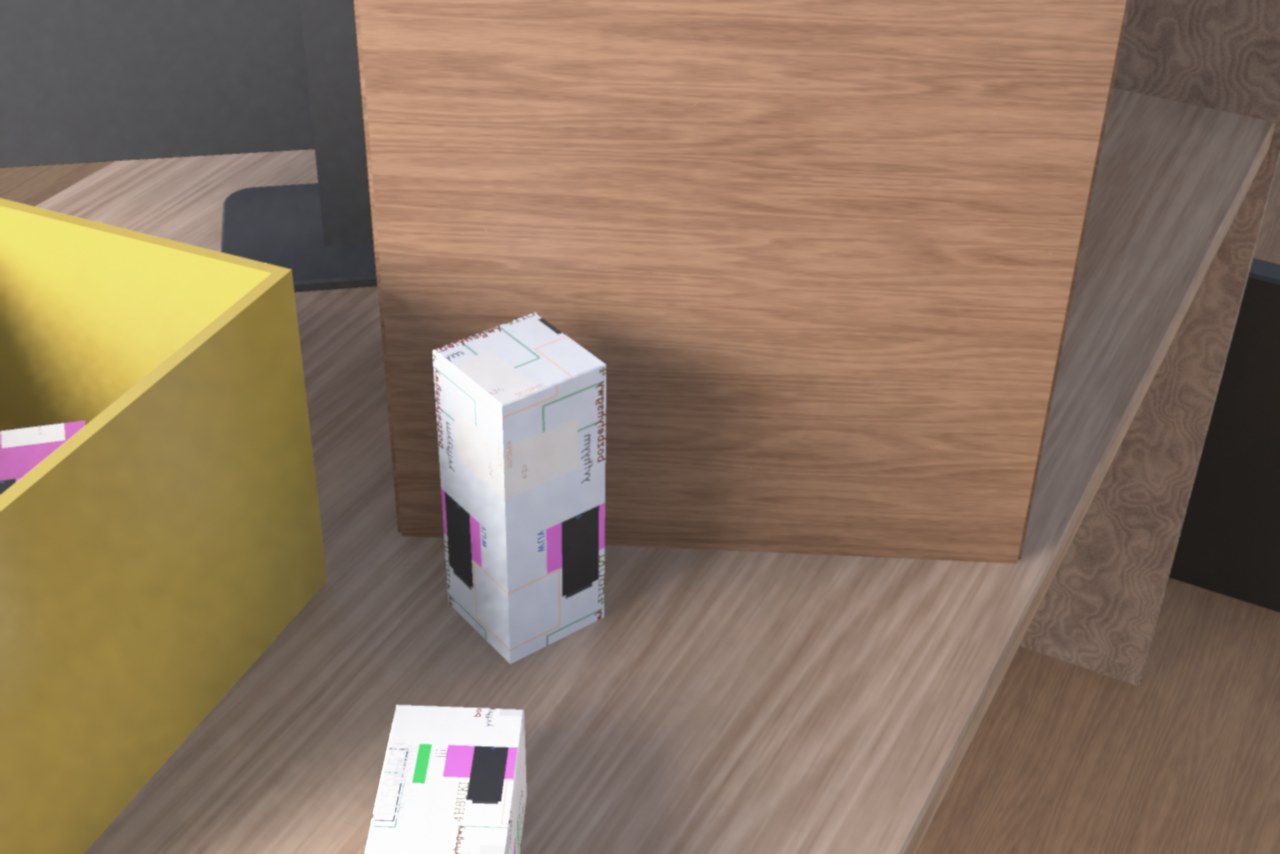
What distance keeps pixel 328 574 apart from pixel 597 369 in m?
0.250

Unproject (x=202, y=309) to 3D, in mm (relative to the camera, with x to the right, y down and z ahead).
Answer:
(-245, -66, 935)

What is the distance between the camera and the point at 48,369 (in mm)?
1016

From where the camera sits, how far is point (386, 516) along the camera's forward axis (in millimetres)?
1083

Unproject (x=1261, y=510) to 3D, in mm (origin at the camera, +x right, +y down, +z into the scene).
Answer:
(773, 104, 2078)

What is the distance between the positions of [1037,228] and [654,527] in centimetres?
30.3

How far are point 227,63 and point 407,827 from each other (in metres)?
0.707

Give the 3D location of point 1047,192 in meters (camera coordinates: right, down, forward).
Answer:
(0.221, -0.127, 0.906)

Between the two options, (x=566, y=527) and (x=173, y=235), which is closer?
(x=566, y=527)

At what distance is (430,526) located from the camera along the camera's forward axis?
1061 millimetres

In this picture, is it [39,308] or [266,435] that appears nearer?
[266,435]

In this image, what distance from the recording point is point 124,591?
830mm

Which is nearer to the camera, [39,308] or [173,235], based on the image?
[39,308]

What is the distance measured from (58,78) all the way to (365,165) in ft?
0.775

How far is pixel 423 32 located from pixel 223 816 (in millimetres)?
423

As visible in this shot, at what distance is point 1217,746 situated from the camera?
195.0cm

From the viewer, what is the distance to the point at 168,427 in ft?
2.726

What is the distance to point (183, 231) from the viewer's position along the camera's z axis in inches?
54.61

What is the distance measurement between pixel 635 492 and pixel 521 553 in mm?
127

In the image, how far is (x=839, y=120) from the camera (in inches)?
34.94

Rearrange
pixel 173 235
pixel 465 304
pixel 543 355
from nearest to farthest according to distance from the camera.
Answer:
pixel 543 355, pixel 465 304, pixel 173 235

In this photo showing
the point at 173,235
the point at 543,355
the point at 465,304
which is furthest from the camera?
the point at 173,235

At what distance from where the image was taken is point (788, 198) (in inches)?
36.04
